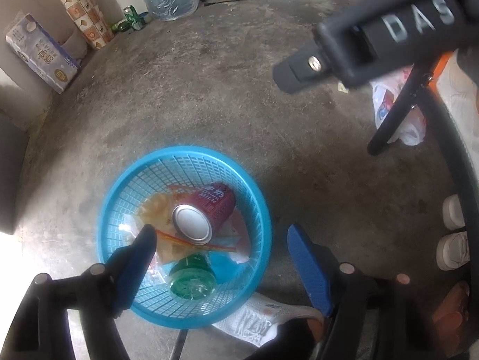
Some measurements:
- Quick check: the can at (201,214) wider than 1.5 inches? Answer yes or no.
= Yes.
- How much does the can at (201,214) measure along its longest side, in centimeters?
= 9.5
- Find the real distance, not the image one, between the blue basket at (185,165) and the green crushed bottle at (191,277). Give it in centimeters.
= 16.2
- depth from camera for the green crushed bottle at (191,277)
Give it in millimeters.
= 252
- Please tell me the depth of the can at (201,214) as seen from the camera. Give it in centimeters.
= 25.7
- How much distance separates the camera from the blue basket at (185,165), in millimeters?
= 320
